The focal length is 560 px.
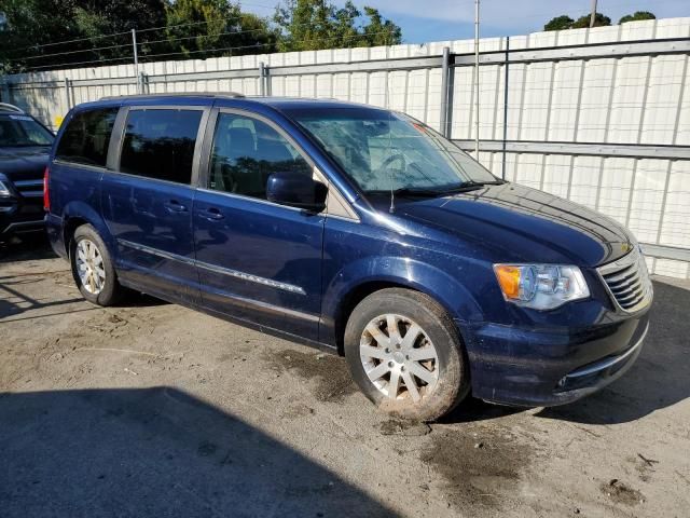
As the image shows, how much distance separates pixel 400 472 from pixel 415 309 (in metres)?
0.83

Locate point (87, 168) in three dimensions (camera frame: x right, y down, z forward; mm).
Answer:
(-2241, -785, 4906)

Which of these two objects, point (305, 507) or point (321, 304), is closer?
point (305, 507)

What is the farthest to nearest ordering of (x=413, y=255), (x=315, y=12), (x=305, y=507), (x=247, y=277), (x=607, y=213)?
(x=315, y=12)
(x=607, y=213)
(x=247, y=277)
(x=413, y=255)
(x=305, y=507)

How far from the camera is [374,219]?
318 cm

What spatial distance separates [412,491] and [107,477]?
1473 mm

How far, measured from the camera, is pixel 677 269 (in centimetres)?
629

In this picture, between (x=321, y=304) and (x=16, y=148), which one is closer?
(x=321, y=304)

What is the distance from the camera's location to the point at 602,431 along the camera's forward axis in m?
3.22

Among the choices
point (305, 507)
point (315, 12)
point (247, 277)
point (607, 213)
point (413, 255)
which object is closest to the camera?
point (305, 507)

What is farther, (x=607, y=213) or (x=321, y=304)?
(x=607, y=213)

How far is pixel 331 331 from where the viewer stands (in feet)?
11.4

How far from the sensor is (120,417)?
3.30 m

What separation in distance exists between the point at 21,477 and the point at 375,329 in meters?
1.93

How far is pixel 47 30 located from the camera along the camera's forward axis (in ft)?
79.3

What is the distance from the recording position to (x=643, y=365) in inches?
161

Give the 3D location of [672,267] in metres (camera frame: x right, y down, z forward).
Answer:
(3.68, 0.09, 6.32)

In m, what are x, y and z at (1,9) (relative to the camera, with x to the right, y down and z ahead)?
(-11.55, -8.40, 18.94)

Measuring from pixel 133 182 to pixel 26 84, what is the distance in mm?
12684

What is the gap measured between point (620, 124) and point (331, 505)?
565 centimetres

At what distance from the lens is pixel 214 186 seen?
3.91 meters

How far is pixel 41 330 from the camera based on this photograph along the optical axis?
461 centimetres

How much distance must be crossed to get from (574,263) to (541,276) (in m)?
0.21
